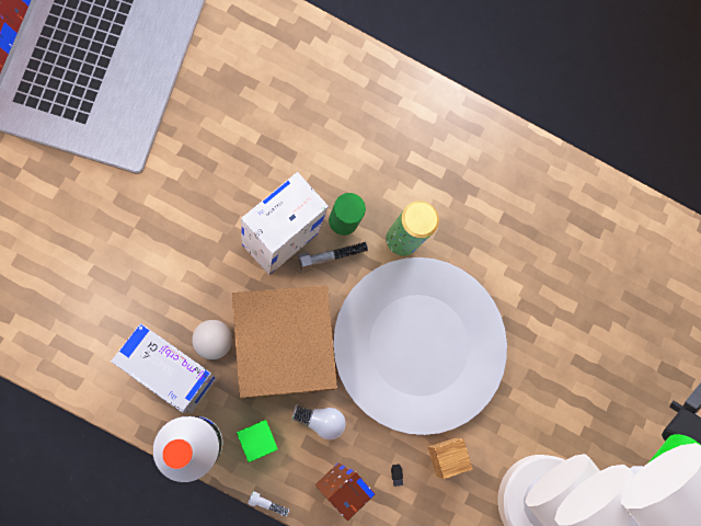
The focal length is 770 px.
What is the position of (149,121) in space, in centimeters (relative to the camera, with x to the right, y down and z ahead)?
(-30.4, -21.5, 117.1)

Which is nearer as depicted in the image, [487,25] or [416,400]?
[416,400]

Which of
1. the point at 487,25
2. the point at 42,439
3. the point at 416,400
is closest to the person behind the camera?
the point at 416,400

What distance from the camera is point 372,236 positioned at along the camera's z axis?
1195mm

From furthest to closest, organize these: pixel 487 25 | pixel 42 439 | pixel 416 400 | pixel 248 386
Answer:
pixel 487 25
pixel 42 439
pixel 416 400
pixel 248 386

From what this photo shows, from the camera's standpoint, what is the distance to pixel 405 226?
106.6 centimetres

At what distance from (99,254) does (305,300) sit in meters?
0.314

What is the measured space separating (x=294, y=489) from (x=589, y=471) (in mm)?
410

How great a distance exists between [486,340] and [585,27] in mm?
1532

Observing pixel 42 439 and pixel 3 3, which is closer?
pixel 3 3

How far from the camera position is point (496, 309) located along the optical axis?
1180 millimetres

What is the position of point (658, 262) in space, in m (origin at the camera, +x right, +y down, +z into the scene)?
(0.498, -0.001, 1.248)

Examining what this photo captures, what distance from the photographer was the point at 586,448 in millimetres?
1174

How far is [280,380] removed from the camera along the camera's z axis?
42.14 inches

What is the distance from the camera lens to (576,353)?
1201 millimetres

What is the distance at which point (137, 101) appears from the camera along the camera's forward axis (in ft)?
3.854

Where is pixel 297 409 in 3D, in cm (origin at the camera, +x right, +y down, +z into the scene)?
(-7.6, 20.8, 110.0)

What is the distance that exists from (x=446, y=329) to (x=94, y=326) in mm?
519

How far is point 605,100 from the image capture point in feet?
7.603

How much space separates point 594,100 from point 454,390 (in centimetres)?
145.7

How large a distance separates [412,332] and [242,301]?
26.4cm

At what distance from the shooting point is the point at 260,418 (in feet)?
3.677
